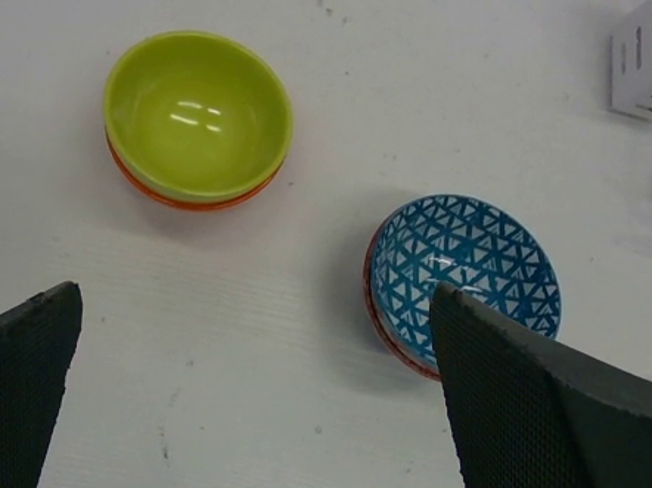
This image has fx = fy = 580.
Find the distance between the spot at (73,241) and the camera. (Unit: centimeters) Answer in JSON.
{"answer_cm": 36.0}

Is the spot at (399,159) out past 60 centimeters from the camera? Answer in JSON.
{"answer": false}

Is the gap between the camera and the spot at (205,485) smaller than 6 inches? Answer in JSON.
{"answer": false}

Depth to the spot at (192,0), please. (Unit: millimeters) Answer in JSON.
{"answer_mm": 421}

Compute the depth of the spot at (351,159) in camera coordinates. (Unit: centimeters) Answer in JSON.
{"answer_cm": 42.2}

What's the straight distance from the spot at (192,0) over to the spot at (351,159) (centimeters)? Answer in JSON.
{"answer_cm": 17.0}

